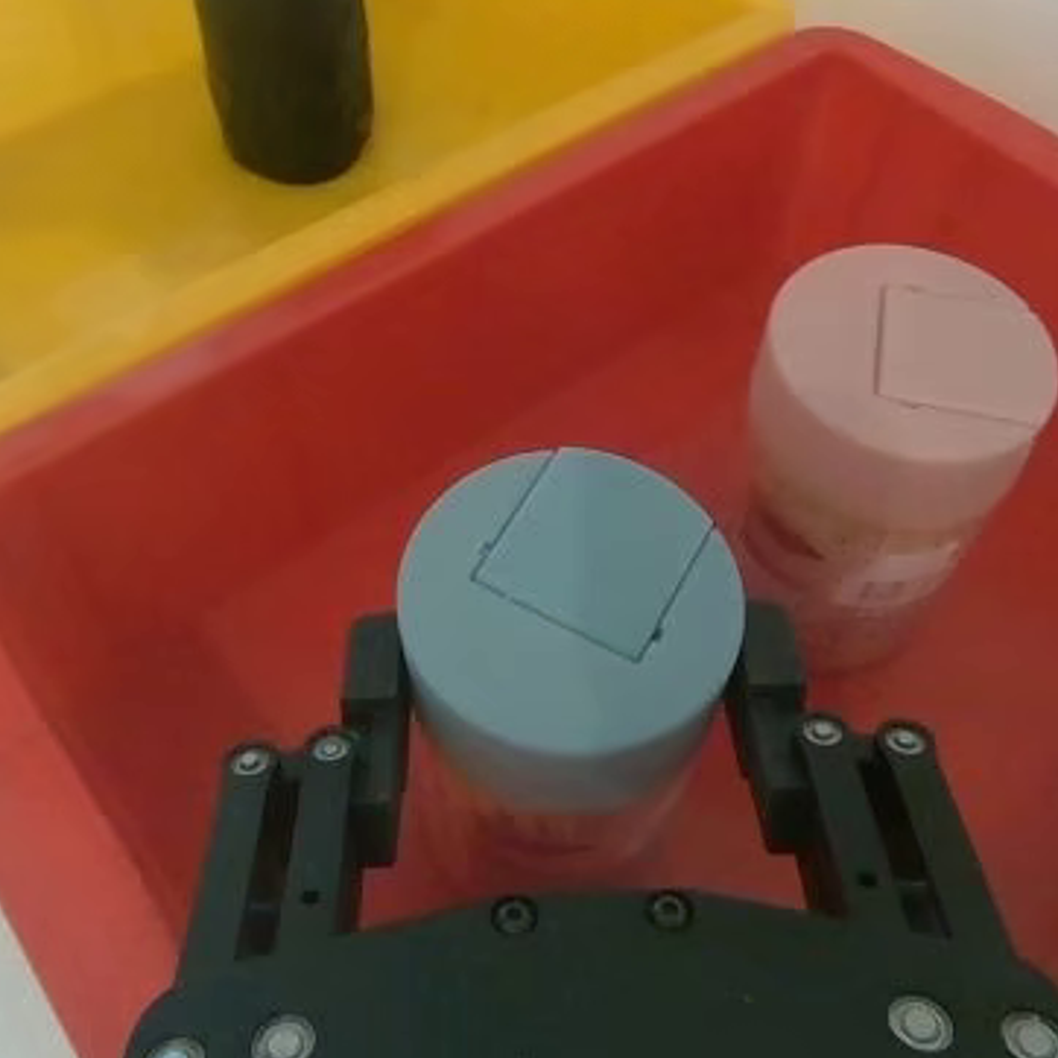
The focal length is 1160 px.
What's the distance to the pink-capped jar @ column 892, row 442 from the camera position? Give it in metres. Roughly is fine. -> ~0.16 m
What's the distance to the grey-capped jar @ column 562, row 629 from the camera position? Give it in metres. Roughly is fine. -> ~0.15 m
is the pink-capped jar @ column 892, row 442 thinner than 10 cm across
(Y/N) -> Y
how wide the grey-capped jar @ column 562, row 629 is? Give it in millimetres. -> ~44 mm
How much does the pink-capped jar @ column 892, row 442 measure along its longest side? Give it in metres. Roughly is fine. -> ~0.06 m
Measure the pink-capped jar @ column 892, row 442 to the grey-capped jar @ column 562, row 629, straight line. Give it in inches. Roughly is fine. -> ~2 in
